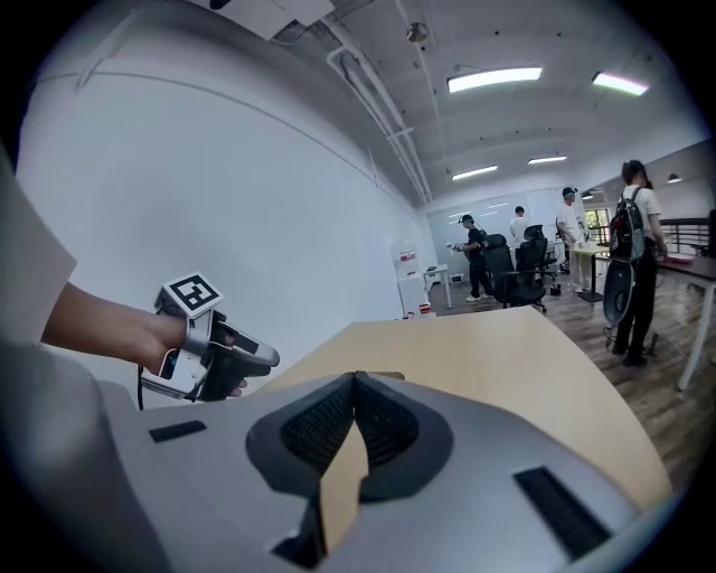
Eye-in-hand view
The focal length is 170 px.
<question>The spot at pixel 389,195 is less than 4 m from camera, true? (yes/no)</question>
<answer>Yes.</answer>
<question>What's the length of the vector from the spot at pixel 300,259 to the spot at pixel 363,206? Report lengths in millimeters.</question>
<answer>Roughly 983 mm.</answer>
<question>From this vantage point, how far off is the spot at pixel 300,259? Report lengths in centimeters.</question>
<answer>Roughly 78.5 cm.</answer>
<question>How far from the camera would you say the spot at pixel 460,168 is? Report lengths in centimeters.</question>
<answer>Roughly 340.4 cm.</answer>
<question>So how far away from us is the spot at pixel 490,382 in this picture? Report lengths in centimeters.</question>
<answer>Roughly 31.1 cm.</answer>
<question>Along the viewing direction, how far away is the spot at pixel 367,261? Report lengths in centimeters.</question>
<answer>Roughly 138.1 cm.</answer>
